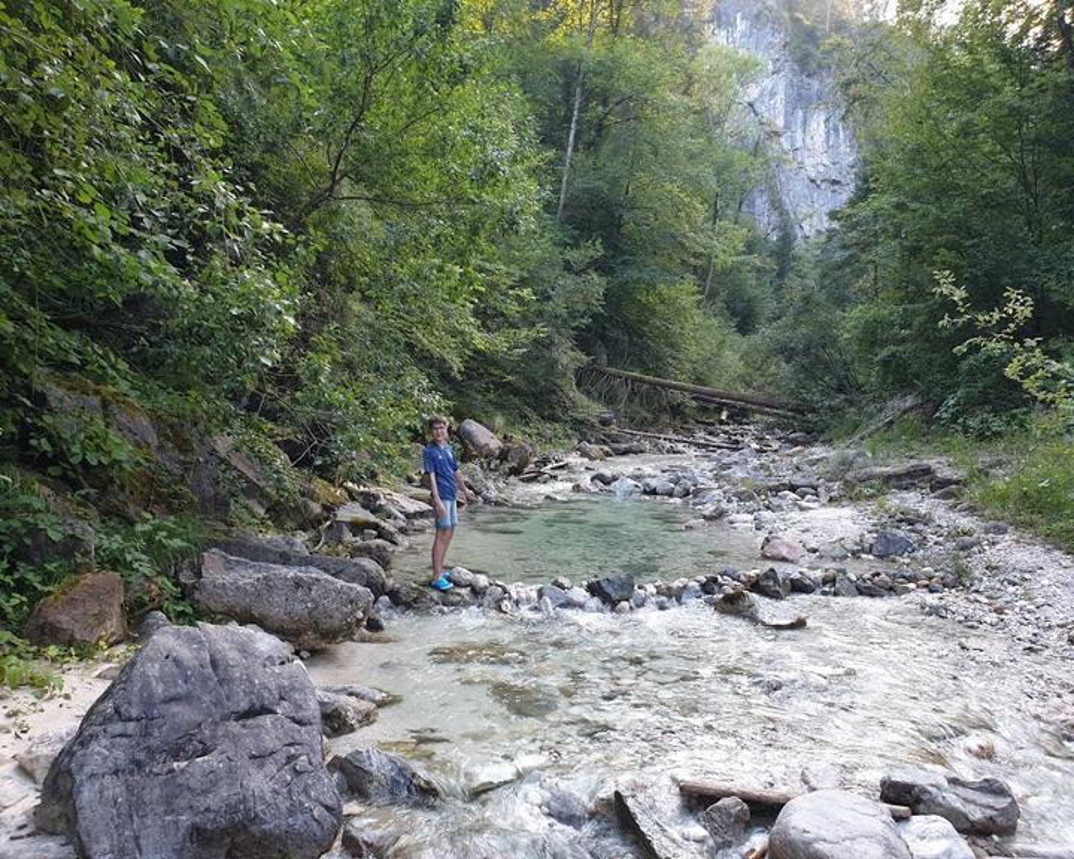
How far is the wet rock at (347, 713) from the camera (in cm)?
394.1
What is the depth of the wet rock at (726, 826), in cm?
310.9
